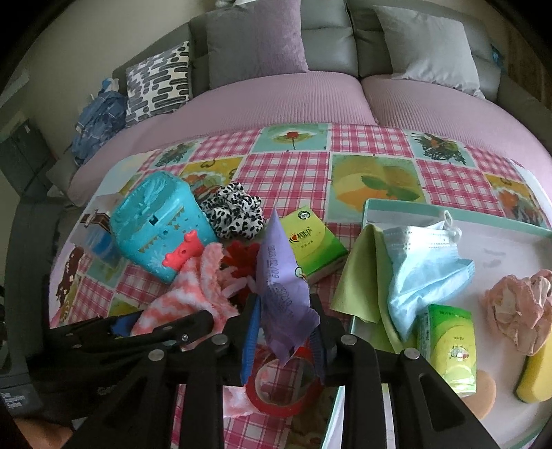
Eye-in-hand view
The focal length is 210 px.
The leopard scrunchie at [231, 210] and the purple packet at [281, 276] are 11.1cm apart.
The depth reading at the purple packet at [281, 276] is 11.0cm.
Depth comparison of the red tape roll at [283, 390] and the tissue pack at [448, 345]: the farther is the red tape roll.
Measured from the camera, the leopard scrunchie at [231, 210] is 19.7cm away.
